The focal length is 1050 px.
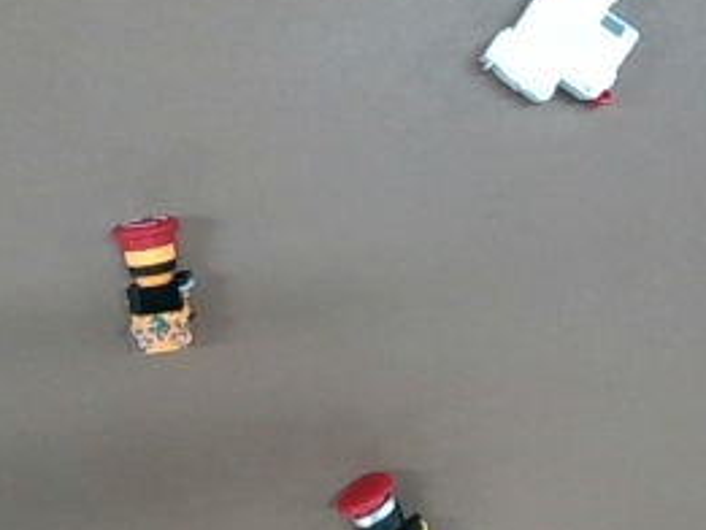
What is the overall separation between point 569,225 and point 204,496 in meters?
0.28

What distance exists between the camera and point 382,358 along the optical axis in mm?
639

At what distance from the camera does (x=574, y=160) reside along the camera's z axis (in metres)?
0.62

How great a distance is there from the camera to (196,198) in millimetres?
629

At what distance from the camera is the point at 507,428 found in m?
0.64

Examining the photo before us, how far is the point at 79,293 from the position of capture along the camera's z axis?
637 mm

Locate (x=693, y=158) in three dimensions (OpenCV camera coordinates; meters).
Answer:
(0.203, -0.064, 0.620)

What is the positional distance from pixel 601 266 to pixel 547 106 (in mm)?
101

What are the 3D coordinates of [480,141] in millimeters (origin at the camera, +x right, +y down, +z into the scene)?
(76, -73, 621)

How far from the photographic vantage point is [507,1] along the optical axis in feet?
2.00

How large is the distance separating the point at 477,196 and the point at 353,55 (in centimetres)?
11.1

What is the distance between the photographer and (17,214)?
0.63 m

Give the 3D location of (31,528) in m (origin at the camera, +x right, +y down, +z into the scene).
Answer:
(-0.202, 0.165, 0.657)

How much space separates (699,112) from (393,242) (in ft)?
0.65

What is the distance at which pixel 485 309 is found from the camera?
2.081ft

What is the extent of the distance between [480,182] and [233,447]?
8.72 inches

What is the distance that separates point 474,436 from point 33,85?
1.114 feet

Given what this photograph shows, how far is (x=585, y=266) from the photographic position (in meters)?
0.63
